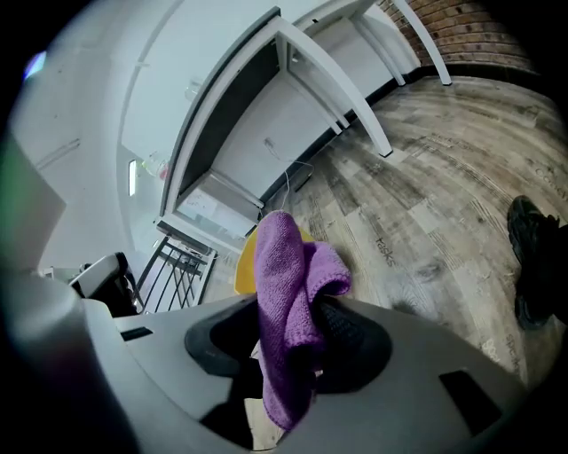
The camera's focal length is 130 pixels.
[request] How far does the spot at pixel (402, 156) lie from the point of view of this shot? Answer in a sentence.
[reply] Its depth is about 0.424 meters.
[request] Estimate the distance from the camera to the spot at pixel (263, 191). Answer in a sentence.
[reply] It's about 1.449 meters away.
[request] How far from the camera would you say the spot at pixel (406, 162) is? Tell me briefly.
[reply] About 0.398 meters.
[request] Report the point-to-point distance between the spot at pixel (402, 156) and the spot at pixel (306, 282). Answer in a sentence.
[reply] That's roughly 0.674 meters.
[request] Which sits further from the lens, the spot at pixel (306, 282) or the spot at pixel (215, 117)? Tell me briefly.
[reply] The spot at pixel (215, 117), by depth.
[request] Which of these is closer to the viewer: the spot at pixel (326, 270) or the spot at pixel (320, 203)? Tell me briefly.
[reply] Should be the spot at pixel (326, 270).
